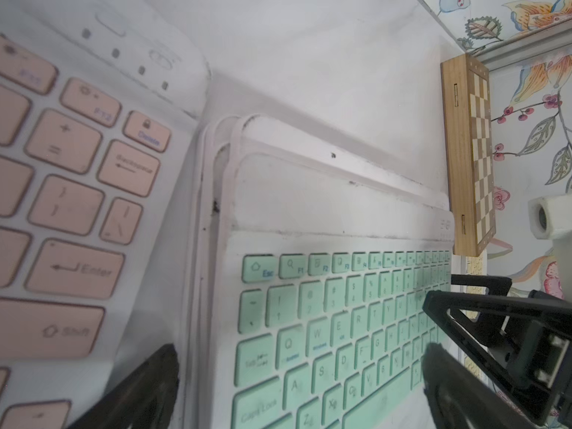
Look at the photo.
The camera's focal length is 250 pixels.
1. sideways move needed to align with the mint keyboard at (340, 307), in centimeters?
My estimate is 1.9cm right.
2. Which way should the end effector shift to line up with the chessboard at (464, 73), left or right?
right
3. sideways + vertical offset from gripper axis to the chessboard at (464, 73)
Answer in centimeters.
Move 19.8cm right and 9.8cm up.
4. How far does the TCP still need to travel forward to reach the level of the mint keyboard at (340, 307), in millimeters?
Close to 31mm.
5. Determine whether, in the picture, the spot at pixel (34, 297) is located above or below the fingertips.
The spot at pixel (34, 297) appears above the fingertips in the picture.
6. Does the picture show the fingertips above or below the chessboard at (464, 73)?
In the picture, the fingertips are below the chessboard at (464, 73).
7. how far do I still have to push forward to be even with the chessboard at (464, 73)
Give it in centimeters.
28.3cm or so.
